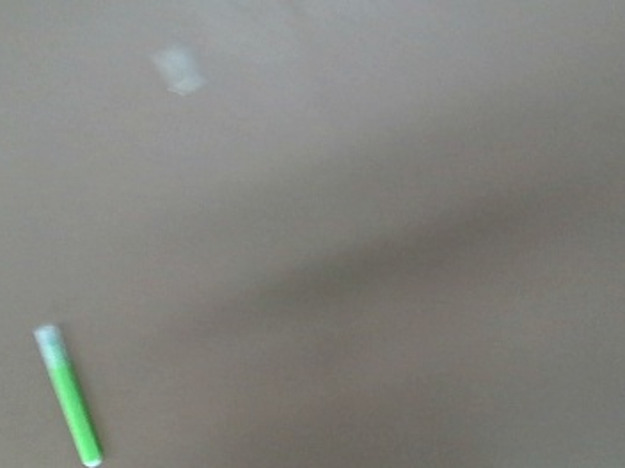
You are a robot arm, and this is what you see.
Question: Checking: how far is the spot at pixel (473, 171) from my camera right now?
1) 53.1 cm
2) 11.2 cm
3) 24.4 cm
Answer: 1

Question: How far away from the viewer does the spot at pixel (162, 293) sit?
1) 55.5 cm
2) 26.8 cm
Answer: 1

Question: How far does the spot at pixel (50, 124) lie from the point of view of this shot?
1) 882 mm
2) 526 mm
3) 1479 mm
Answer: 2

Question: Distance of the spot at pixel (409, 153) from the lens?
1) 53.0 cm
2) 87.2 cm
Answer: 1

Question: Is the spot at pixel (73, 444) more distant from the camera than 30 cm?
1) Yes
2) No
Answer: 1

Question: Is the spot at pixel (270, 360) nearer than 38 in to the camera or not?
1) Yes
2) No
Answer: 1

